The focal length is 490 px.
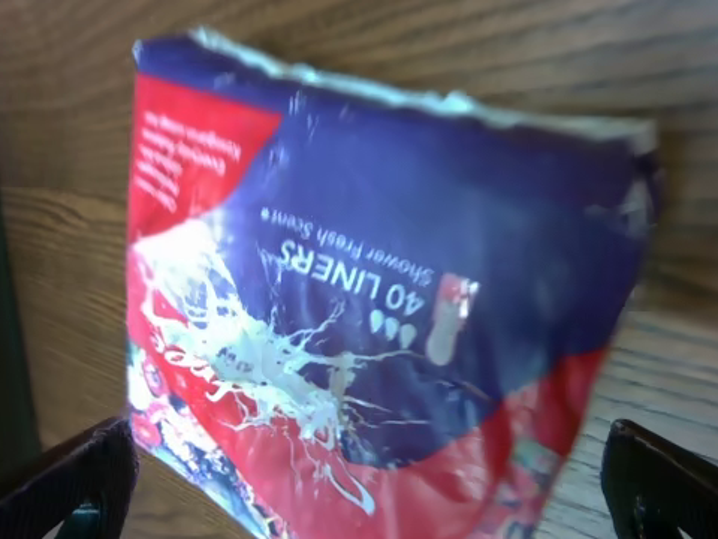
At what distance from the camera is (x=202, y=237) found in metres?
0.11

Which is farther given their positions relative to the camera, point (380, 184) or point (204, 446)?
point (204, 446)

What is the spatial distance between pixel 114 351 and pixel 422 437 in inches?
8.59

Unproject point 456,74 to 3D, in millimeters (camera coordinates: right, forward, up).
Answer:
(27, 133, 54)

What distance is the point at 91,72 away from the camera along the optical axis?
220 millimetres

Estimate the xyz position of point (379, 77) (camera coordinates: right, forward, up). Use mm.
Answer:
(6, 146, 58)

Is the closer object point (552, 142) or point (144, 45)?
point (552, 142)

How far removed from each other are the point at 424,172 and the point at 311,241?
0.03 m

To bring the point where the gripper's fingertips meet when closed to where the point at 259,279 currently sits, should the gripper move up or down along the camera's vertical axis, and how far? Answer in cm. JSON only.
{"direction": "up", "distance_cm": 3.2}

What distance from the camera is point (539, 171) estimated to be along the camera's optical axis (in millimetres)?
76

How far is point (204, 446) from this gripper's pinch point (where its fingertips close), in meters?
0.06

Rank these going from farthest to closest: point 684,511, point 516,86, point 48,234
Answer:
point 48,234
point 516,86
point 684,511

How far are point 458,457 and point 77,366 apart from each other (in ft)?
0.88

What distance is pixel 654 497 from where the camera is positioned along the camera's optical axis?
7.8cm

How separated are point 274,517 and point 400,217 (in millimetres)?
87

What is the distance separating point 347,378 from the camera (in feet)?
0.31

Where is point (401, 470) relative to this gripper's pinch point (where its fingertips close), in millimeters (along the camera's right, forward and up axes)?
(7, 0, -5)

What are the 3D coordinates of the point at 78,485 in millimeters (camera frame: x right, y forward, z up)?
(-45, 78, -35)

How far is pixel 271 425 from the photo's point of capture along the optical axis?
0.368 feet

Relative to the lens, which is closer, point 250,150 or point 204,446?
point 250,150

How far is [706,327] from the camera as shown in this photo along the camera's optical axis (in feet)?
0.37

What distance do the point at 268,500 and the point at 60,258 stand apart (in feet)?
0.69

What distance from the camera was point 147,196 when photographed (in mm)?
122

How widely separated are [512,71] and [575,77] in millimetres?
16

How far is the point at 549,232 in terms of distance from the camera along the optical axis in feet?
0.25

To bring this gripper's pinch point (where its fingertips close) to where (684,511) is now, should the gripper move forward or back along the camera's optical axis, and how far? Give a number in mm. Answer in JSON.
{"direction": "back", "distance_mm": 24}

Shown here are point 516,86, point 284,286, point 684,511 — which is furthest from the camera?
point 516,86
